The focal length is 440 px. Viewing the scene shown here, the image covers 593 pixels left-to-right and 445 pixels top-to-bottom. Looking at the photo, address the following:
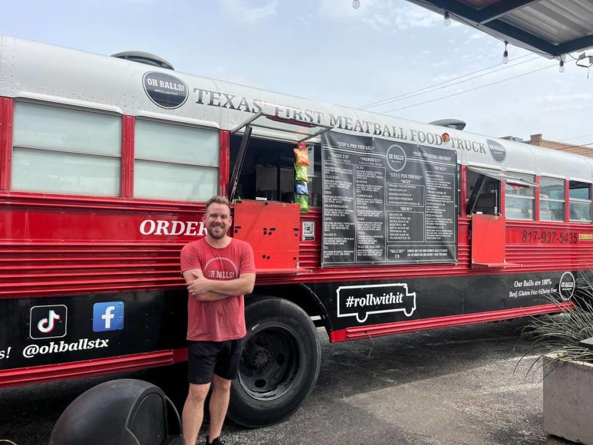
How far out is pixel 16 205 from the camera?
2.99 meters

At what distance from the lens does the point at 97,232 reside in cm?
327

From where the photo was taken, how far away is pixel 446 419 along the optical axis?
403 cm

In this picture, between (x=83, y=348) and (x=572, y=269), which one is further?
(x=572, y=269)

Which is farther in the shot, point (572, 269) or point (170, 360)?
point (572, 269)

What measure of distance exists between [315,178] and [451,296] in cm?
233

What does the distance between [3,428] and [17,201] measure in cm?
214

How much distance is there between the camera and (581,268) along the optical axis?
266 inches

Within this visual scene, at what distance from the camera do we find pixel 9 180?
2.99 metres

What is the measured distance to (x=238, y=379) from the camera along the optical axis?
12.2 ft

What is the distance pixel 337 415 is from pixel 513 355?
346 centimetres

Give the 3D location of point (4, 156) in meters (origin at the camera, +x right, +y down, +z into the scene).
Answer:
(-1.98, -0.45, 2.97)

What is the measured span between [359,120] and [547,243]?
143 inches

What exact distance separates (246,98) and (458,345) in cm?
504

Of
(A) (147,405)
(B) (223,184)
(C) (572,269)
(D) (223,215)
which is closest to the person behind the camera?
(A) (147,405)

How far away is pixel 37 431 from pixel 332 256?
2972 millimetres

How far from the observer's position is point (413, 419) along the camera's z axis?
4.01m

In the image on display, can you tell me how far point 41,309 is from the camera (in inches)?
121

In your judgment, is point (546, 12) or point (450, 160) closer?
point (546, 12)

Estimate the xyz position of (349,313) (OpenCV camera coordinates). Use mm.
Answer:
(544, 927, 4469)

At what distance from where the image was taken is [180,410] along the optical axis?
4215 mm

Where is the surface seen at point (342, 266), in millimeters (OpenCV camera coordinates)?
(463, 445, 4422)

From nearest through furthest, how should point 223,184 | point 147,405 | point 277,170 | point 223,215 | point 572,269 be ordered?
point 147,405 < point 223,215 < point 223,184 < point 277,170 < point 572,269
